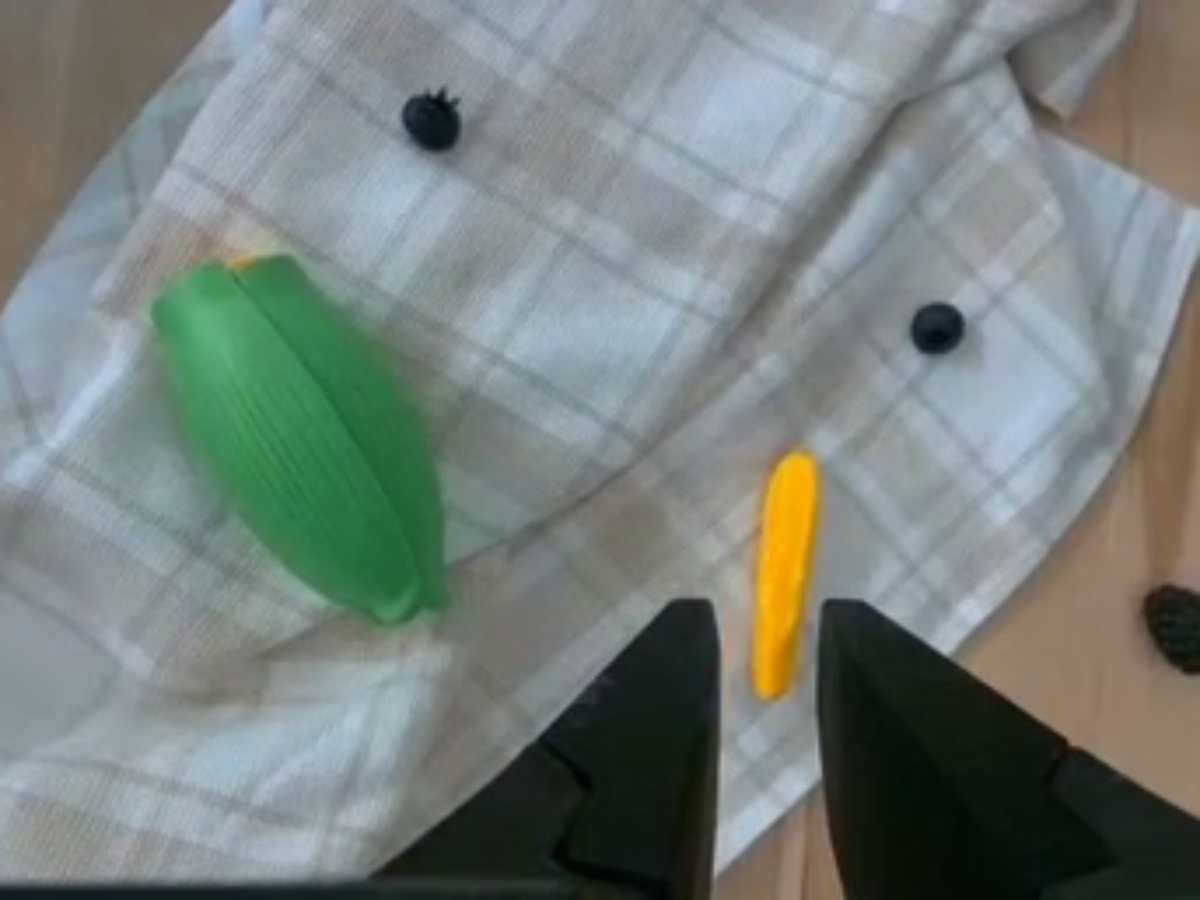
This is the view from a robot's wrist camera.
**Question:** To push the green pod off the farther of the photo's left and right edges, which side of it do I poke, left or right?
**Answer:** left

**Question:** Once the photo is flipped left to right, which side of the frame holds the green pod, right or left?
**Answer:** right

